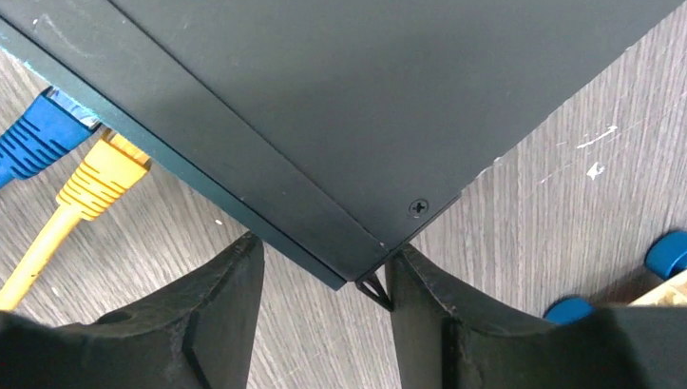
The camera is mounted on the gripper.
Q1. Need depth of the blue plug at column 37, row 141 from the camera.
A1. It's roughly 9.2 centimetres from the lens.

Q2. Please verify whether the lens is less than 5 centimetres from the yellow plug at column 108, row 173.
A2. No

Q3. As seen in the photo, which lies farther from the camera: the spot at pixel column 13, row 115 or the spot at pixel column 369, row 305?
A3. The spot at pixel column 369, row 305 is the more distant one.

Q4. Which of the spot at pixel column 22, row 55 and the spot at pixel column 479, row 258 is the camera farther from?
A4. Looks like the spot at pixel column 479, row 258.

